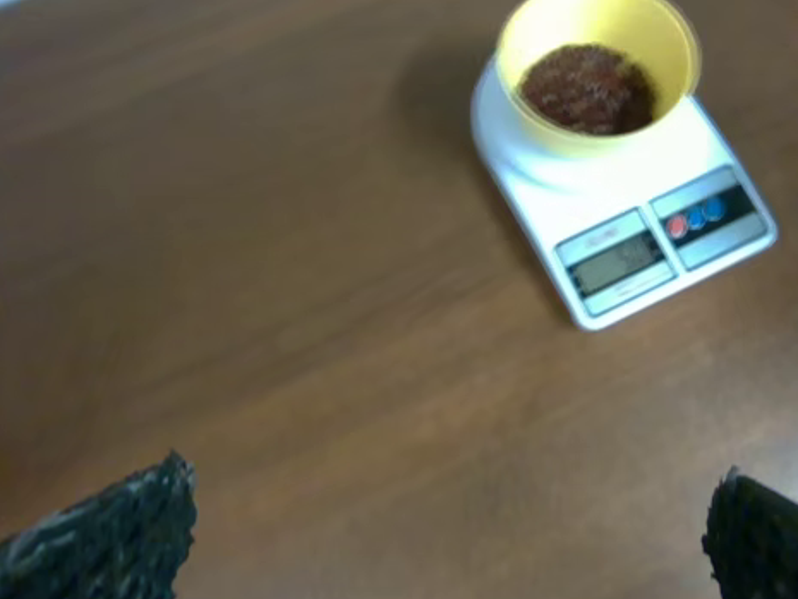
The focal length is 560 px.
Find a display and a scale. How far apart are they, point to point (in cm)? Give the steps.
Display: at (625, 258), depth ≈ 37.2 cm
Scale: at (644, 217), depth ≈ 37.7 cm
Offset across the image ≈ 3.2 cm
Depth offset = 37.7 − 37.2 = 0.5 cm
Total distance = √(offset across the image² + depth offset²) = √(3.2² + 0.5²) = 3.2 cm
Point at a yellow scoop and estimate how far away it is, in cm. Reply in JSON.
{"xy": [628, 21], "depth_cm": 36.7}
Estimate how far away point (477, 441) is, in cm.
35.8
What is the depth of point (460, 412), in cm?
36.4
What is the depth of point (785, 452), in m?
0.349
